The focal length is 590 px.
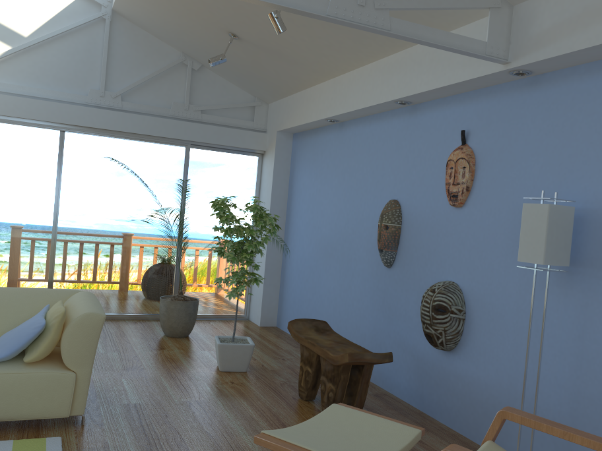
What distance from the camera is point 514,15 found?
322 centimetres

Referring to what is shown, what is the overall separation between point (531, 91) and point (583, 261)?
1045mm

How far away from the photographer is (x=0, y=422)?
326 centimetres

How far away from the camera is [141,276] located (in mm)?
6414

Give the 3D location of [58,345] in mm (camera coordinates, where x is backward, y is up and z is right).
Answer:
(-3768, -765, -1549)

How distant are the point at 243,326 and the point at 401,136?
3038 millimetres

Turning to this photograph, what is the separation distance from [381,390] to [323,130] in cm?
268

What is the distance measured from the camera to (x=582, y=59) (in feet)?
9.65

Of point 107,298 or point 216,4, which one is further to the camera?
point 107,298

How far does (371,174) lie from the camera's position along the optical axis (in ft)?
16.2

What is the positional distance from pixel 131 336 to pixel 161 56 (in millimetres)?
3011

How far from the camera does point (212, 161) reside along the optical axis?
6710 mm

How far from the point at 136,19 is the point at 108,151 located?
1395 millimetres

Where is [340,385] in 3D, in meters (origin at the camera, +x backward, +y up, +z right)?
(-3.68, -1.01, 0.25)

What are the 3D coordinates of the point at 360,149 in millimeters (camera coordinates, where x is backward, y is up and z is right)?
(-5157, 672, 522)

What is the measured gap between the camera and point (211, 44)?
584 centimetres

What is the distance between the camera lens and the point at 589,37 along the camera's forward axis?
2.75m

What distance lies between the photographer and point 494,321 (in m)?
3.46

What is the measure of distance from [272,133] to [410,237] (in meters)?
2.82

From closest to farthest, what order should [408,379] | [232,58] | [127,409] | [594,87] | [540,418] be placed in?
[540,418], [594,87], [127,409], [408,379], [232,58]

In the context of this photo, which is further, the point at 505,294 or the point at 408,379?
the point at 408,379

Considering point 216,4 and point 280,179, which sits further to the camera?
point 280,179

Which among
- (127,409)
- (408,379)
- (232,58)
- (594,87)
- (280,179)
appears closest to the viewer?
(594,87)
